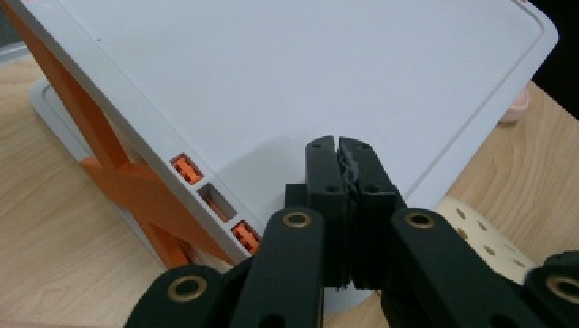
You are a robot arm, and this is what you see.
Q: Depth estimate for the spot at pixel (350, 26), please. Answer in a sentence.
A: Judging by eye, the spot at pixel (350, 26) is 15.7 cm from the camera.
Q: What's the camera's distance to the spot at pixel (374, 133)? Answer in a sentence.
A: From the lens, the spot at pixel (374, 133) is about 12.9 cm away.
Q: Does the spot at pixel (170, 241) or the spot at pixel (521, 187) sit farther from the camera? Answer in a sentence.
A: Of the two, the spot at pixel (170, 241) and the spot at pixel (521, 187), the farther is the spot at pixel (521, 187).
Q: How far does the camera sit from the spot at pixel (551, 170)? Answer in a sentence.
A: The camera is separated from the spot at pixel (551, 170) by 40.4 cm.
